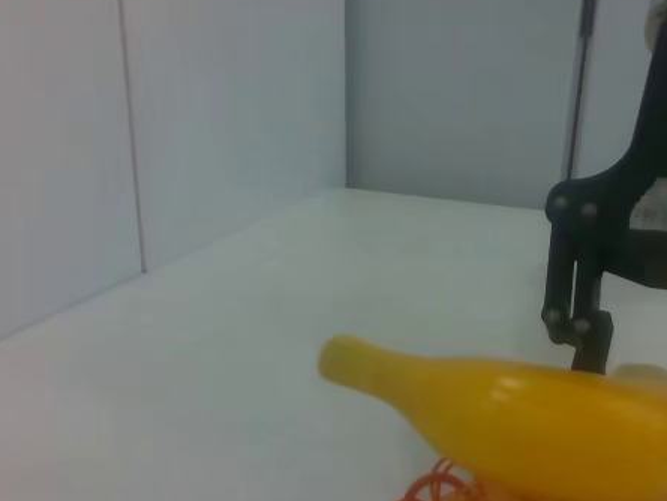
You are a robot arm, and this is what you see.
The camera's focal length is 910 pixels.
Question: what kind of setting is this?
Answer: it's a plain white surface with pale panels or walls around it.

Question: Which lies at a shorter distance from the camera: the spot at (x=39, y=179) or the spot at (x=234, y=129)? Reply in plain English.
Answer: The closer one is the spot at (x=39, y=179).

Question: What distance is the white wall at (x=3, y=156) from the camera at? Reply in plain English.
Answer: 592mm, roughly.

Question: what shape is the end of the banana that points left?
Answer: it narrows into a short, blunt, rounded stub.

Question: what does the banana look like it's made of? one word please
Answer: plastic

